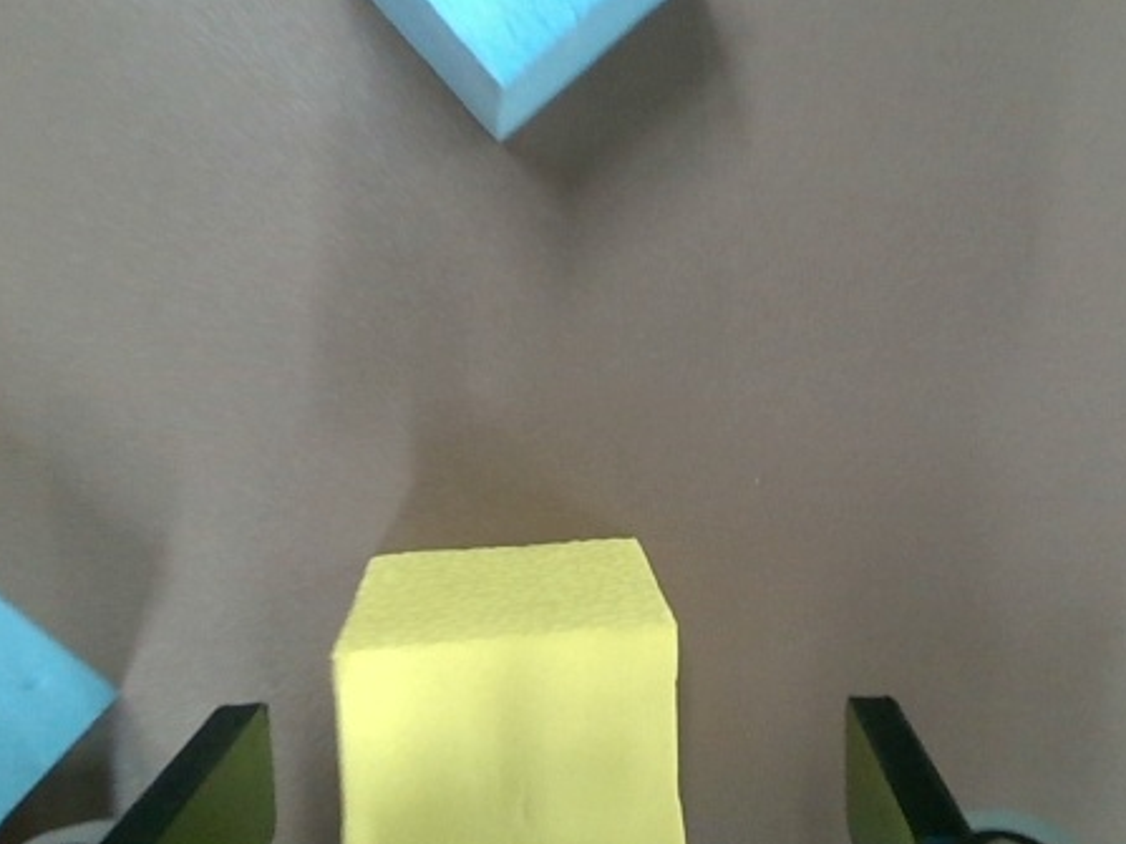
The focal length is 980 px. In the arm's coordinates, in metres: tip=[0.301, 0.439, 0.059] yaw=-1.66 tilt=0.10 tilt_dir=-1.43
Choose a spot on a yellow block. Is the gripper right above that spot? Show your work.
Yellow block: pixel (507, 673)
Where the gripper would land: (559, 716)
Error right in the picture ≈ -0.008 m
Error up in the picture ≈ 0.010 m
Picture right, in the arm's axes = (cos(yaw), sin(yaw)) = (cos(-1.66), sin(-1.66)) = (-0.089, -0.996)
Picture up, in the arm's axes = (-sin(yaw), cos(yaw)) = (0.996, -0.089)
Move = error right × picture right + error up × picture up = -0.008 × (-0.089, -0.996) + 0.010 × (0.996, -0.089) = (0.011, 0.007) m
Target = tip + move = (0.301, 0.439) + (0.011, 0.007) = (0.312, 0.446) m
Distance to move = √(0.011² + 0.007²) = 0.013 m
Lined up (within 0.02 m)? 0.013 < 0.02, so yes
